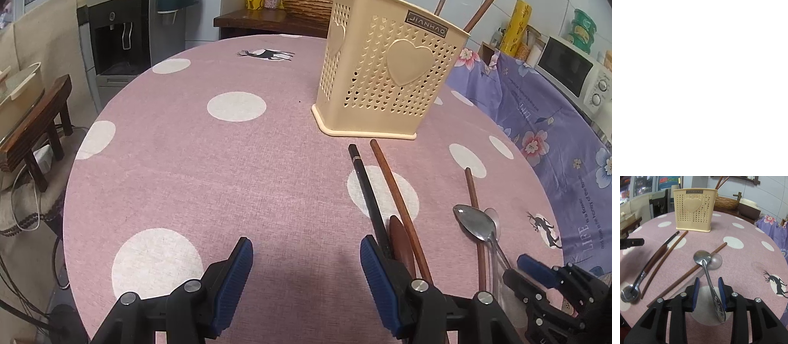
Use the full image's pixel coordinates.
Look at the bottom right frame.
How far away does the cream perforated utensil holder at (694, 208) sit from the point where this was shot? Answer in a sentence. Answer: In this image, the depth of the cream perforated utensil holder at (694, 208) is roughly 8.3 inches.
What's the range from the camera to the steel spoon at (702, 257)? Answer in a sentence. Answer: From the lens, the steel spoon at (702, 257) is about 6.3 inches away.
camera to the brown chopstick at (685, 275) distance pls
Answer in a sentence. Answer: From where the picture was taken, the brown chopstick at (685, 275) is about 5.6 inches away.
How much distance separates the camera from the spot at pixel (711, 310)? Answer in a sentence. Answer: The range from the camera to the spot at pixel (711, 310) is 4.1 inches.
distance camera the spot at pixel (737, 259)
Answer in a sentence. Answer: Along the camera's viewing axis, the spot at pixel (737, 259) is 7.3 inches out.
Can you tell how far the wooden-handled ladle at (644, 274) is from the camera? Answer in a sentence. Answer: Along the camera's viewing axis, the wooden-handled ladle at (644, 274) is 5.0 inches out.
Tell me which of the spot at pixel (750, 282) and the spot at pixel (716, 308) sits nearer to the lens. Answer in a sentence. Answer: Comparing the spot at pixel (750, 282) and the spot at pixel (716, 308), the smaller distance from the camera belongs to the spot at pixel (716, 308).
